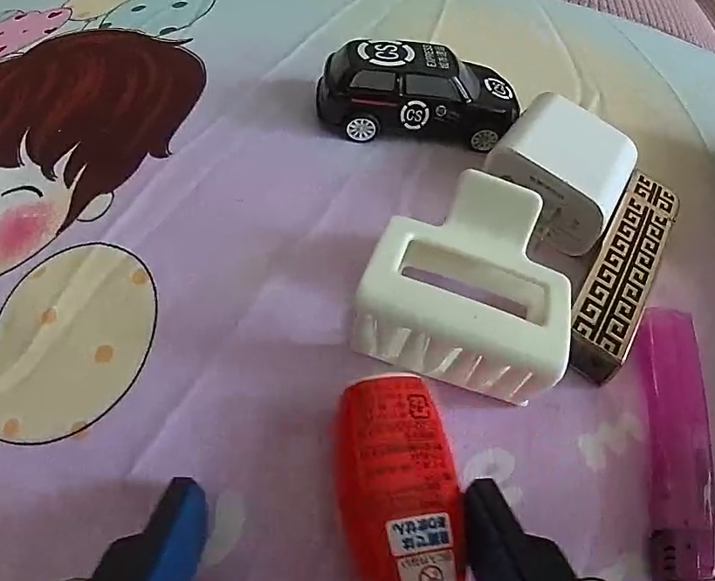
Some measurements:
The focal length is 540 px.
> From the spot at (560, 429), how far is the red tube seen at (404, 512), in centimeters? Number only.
5.5
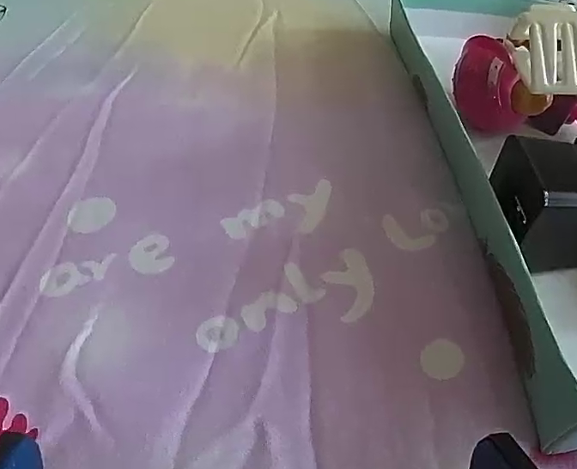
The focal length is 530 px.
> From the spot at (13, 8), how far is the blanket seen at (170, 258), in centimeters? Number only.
25.6
